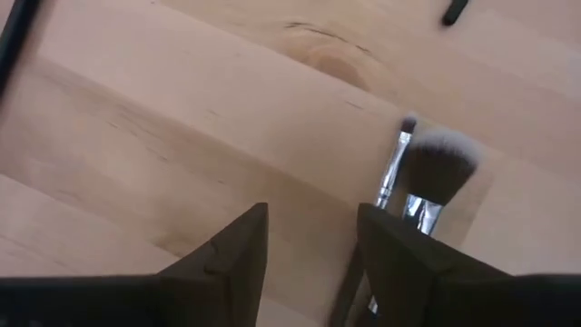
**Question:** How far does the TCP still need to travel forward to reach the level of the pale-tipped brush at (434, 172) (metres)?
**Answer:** 0.006 m.

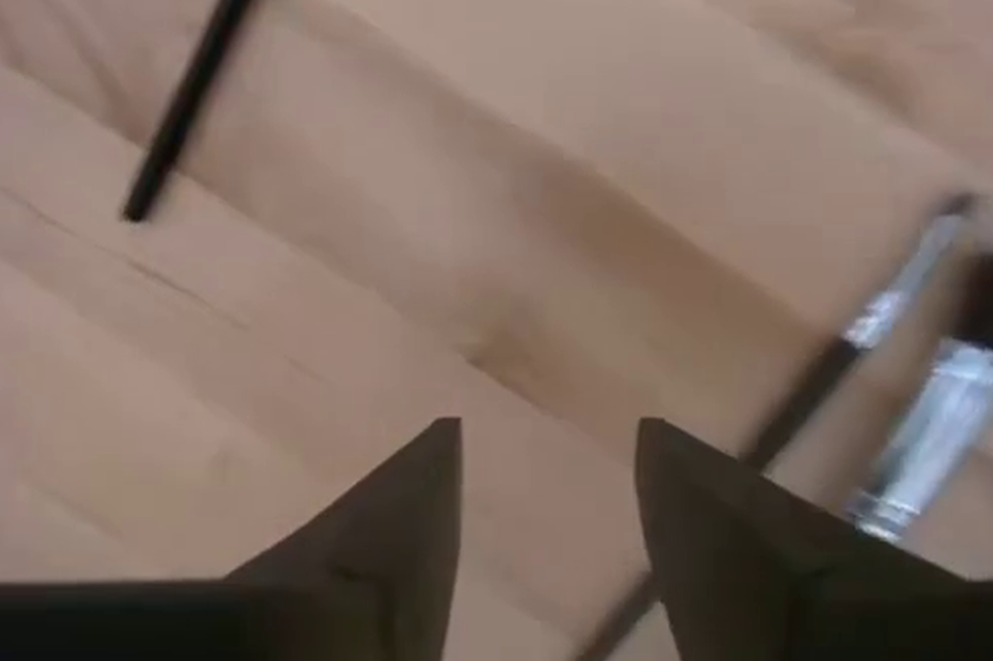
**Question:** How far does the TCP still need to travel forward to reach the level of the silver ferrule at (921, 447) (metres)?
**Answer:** 0.032 m.

